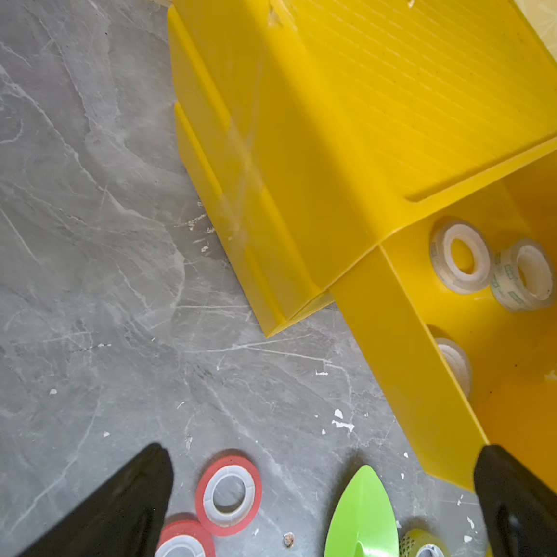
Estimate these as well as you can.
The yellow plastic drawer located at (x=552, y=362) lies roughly 7 inches from the fingertips.
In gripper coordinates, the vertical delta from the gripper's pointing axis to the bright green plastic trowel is 9 inches down.
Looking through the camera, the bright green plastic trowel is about 11 inches away.
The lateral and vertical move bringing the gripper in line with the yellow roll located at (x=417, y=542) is 4 inches right and 9 inches down.
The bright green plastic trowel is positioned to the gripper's right.
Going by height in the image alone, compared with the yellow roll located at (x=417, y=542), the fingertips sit higher.
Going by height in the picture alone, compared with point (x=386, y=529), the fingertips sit higher.
